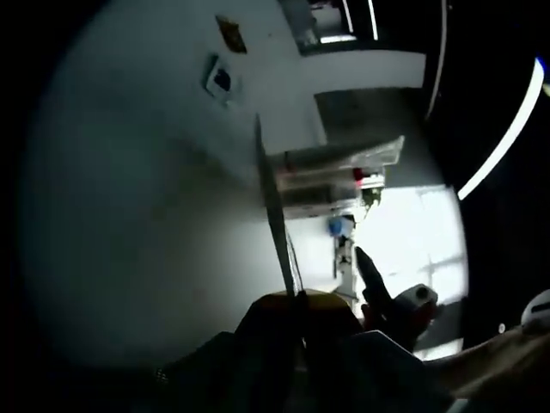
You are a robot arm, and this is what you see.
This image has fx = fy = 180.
The distance from the camera to the spot at (341, 58) is 177.8 cm.
In terms of distance to the camera, between the spot at (161, 285) and the spot at (338, 266) the larger belongs to the spot at (338, 266).
Checking the spot at (381, 220) against the spot at (285, 178), the farther from the camera turns out to be the spot at (381, 220).
Depth-wise, of the spot at (170, 229) and the spot at (139, 222), the nearer is the spot at (139, 222).
Measured in 3D, the distance from the spot at (341, 58) to the spot at (381, 220) is 232.7 cm.
